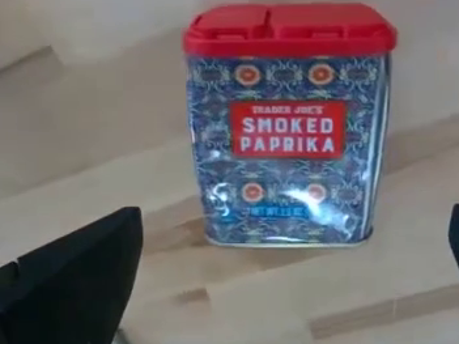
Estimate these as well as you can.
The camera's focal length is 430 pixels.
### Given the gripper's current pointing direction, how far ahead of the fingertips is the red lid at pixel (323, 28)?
approximately 3.9 cm

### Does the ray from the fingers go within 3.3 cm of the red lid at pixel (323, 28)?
no

